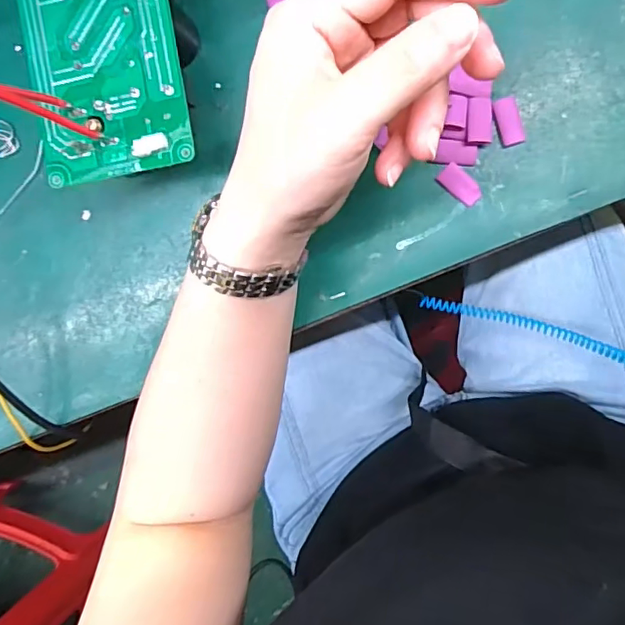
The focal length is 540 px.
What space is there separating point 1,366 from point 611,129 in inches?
15.29

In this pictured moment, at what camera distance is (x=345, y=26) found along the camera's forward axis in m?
0.19

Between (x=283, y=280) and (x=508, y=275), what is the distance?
321mm

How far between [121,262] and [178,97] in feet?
0.39

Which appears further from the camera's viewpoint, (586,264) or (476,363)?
(476,363)

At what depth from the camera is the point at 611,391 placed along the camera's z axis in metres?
0.45

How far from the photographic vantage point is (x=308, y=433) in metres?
0.52

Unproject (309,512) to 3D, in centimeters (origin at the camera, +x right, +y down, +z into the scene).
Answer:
(-0.1, 18.5, 52.1)

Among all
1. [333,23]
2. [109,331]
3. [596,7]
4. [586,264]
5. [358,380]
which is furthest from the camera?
[358,380]

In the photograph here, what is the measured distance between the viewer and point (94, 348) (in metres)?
0.35

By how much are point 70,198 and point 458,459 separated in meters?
0.32

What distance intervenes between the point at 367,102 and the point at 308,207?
0.155 feet

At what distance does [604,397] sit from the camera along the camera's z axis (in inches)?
17.59

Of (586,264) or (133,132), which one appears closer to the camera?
(133,132)

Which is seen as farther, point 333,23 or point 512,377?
point 512,377

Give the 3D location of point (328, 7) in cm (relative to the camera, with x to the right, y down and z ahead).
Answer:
(0.6, -10.7, 18.2)

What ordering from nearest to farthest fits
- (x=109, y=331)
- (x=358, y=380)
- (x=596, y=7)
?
(x=596, y=7) < (x=109, y=331) < (x=358, y=380)

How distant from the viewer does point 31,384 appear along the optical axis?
1.170ft

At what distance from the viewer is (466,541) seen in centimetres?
25.6

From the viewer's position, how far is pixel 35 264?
35.2 cm

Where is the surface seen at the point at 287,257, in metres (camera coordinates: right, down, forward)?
(-0.011, -0.026, 0.246)

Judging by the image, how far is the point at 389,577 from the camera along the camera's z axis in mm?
249

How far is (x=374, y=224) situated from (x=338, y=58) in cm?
12.5
